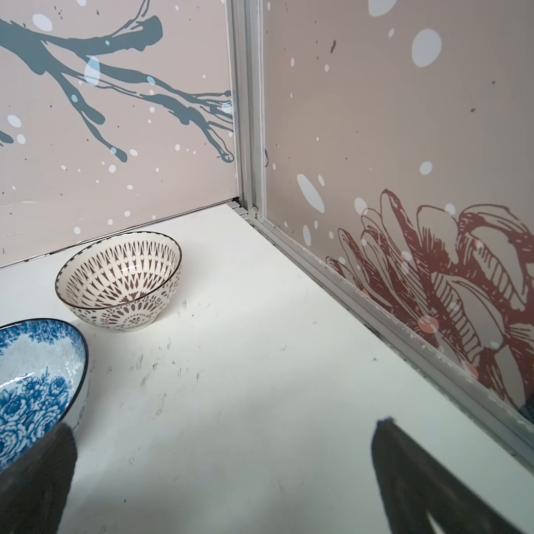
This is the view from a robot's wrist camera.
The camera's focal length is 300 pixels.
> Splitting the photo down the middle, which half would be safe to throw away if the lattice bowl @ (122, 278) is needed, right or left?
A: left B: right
B
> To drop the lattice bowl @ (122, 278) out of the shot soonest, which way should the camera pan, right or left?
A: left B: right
B
